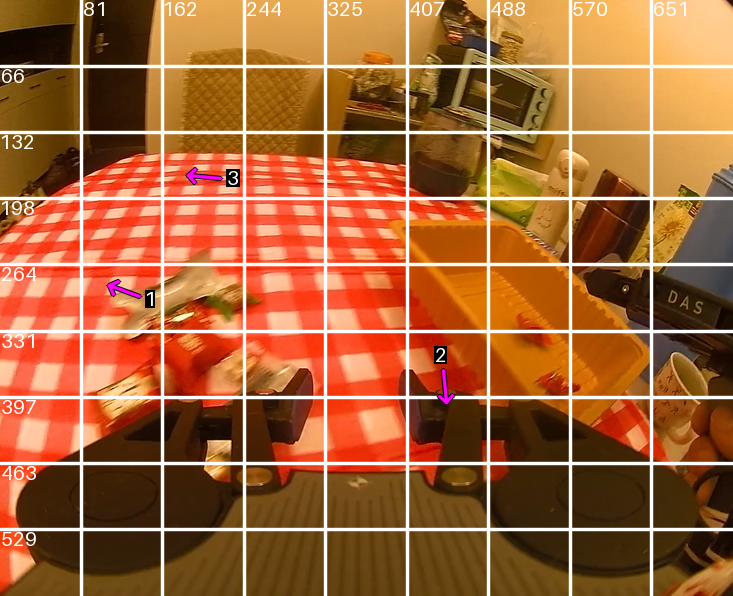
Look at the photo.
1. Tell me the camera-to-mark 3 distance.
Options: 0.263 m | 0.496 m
0.496 m
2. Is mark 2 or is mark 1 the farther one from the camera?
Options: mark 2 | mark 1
mark 1
